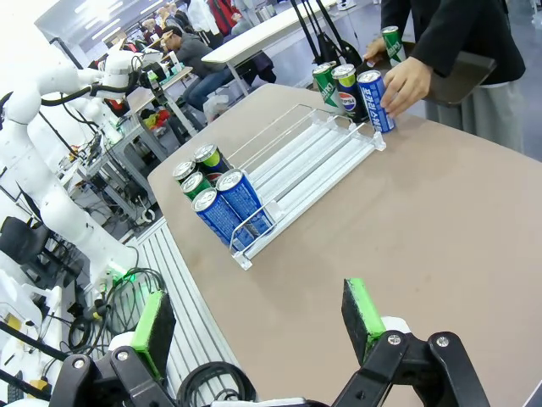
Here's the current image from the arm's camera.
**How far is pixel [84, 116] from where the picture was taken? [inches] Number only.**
83.9

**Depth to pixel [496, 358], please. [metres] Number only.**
0.269

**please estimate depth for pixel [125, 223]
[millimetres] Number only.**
2798

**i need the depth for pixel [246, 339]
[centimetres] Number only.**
45.7

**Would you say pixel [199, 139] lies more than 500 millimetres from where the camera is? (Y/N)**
Y

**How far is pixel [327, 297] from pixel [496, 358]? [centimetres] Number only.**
26.2

